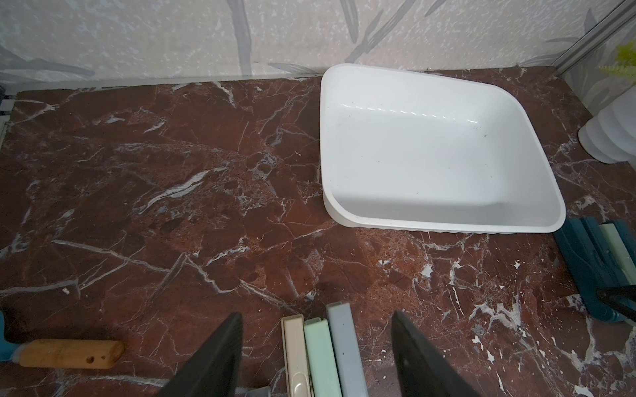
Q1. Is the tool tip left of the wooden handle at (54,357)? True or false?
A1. false

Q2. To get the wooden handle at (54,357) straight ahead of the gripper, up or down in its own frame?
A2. Move down.

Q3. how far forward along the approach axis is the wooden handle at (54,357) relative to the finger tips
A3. 6.2 cm from the fingertips.

